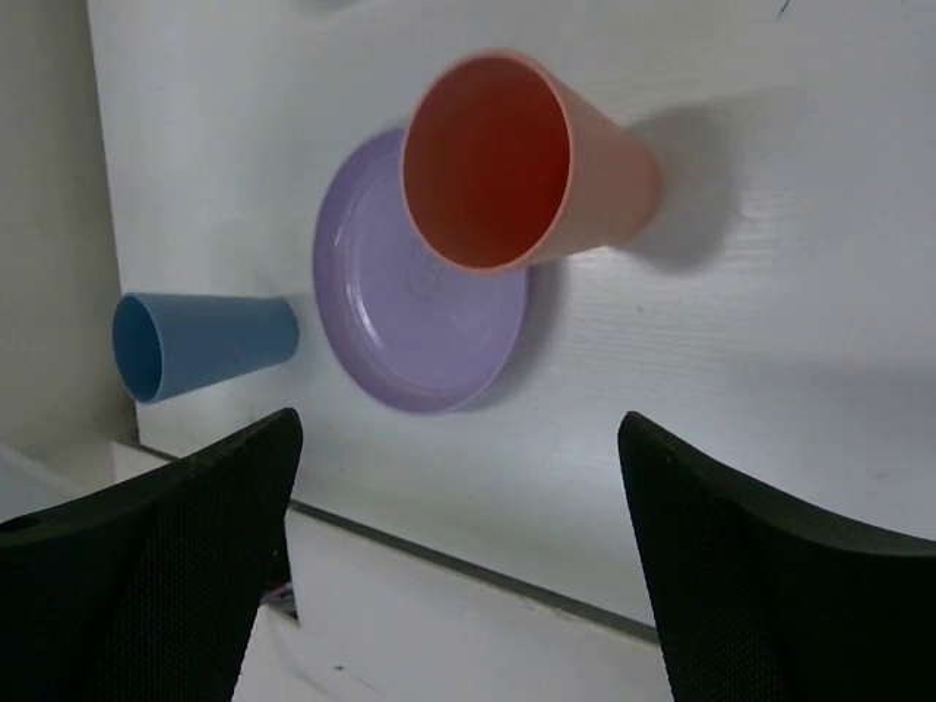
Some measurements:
Input: Which is closer to the gripper's fingertips, the blue cup or the purple plate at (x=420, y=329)?
Output: the purple plate
